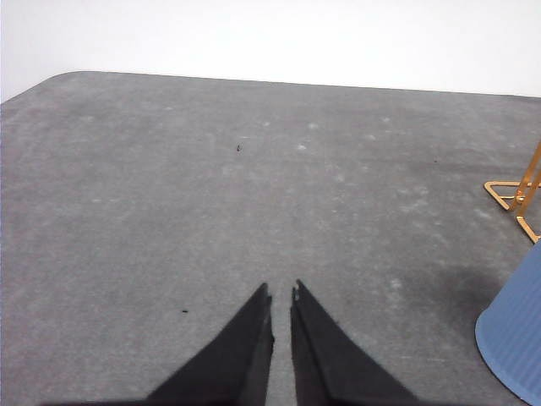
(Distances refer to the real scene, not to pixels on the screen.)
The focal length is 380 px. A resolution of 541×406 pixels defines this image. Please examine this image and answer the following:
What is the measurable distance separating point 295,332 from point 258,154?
36.4cm

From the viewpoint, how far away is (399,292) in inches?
11.01

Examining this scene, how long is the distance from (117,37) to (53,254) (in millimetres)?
512

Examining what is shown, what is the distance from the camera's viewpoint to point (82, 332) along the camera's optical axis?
0.236 metres

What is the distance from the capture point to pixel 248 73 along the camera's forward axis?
0.696 meters

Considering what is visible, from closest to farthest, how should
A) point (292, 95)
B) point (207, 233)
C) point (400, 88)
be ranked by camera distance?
point (207, 233) → point (292, 95) → point (400, 88)

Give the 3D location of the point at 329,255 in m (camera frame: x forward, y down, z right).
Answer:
(0.308, 0.043, 0.038)

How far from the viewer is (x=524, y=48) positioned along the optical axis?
65.6cm

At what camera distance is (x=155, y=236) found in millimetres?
317

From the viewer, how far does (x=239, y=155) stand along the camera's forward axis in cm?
45.0

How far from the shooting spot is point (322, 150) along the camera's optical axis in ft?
1.546

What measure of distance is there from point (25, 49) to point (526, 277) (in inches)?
32.28

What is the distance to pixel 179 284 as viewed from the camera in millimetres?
274

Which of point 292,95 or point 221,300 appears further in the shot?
point 292,95

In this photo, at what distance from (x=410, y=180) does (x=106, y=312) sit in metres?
0.320

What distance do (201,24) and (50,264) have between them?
0.509 m

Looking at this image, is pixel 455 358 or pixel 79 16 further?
pixel 79 16

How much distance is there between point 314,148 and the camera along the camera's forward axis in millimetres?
477

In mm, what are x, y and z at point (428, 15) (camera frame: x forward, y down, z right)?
(636, -308, 243)

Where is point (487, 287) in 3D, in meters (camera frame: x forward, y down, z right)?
(0.289, 0.063, 0.154)

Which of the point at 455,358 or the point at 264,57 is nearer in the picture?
the point at 455,358

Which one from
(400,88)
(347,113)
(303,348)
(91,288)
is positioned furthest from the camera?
(400,88)

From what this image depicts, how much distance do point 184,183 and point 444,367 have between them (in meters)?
0.277
